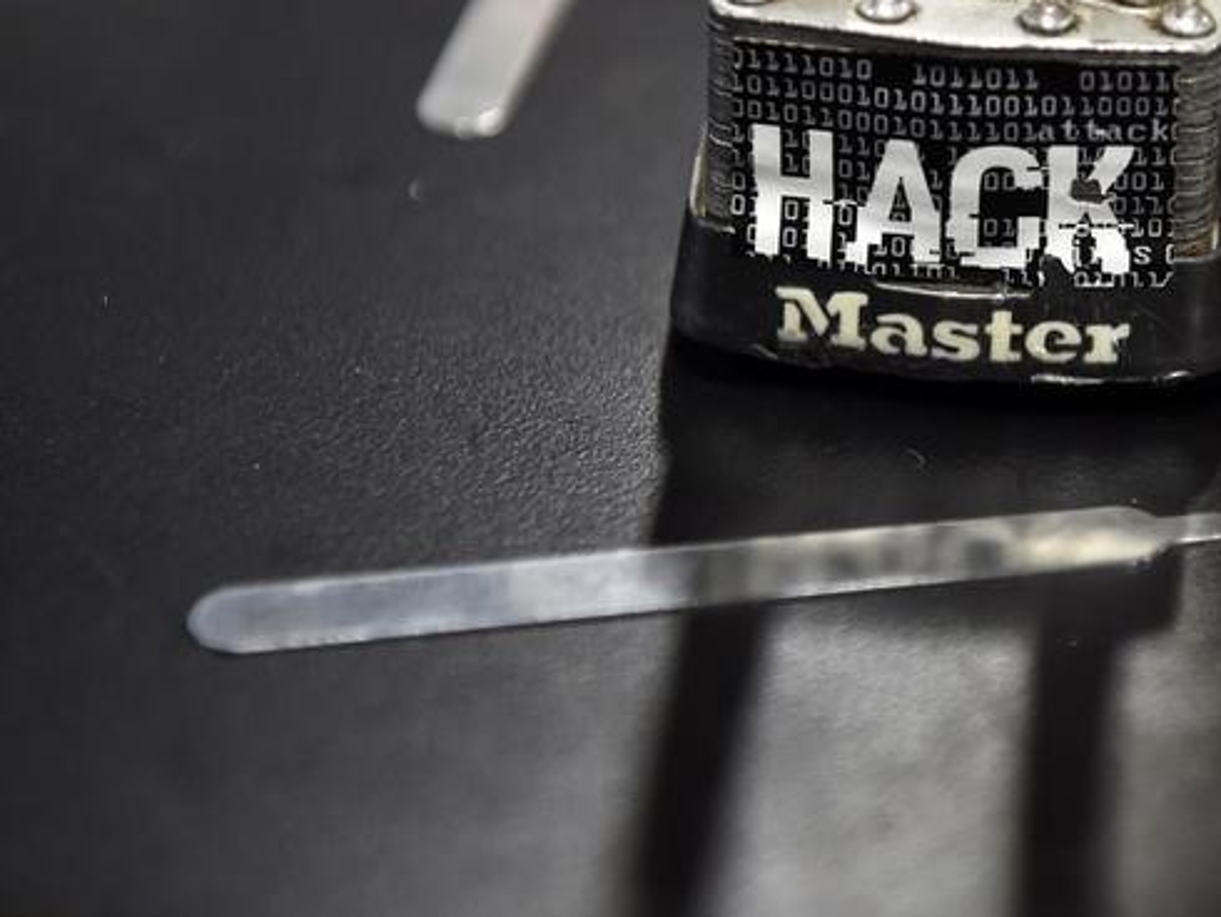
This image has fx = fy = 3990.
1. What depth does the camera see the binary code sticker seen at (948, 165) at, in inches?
12.0in
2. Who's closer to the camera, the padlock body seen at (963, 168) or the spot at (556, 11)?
The padlock body seen at (963, 168)
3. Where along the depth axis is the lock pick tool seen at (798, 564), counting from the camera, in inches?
12.0in
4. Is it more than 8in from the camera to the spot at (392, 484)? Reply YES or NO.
YES
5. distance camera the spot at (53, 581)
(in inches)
11.8in
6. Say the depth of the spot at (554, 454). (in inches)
12.4in
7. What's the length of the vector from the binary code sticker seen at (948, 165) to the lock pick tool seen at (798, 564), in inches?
1.3in
